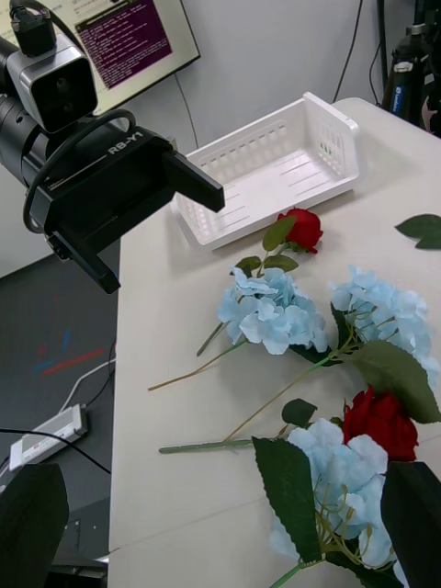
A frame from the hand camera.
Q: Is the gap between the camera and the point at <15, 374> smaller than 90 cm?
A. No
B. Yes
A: A.
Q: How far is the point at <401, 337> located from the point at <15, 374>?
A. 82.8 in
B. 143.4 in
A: A.
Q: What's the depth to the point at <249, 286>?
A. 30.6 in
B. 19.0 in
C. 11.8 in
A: B.
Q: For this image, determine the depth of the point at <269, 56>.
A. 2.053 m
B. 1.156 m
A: A.
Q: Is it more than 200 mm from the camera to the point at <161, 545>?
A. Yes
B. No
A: A.
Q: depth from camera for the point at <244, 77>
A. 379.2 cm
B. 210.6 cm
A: B.
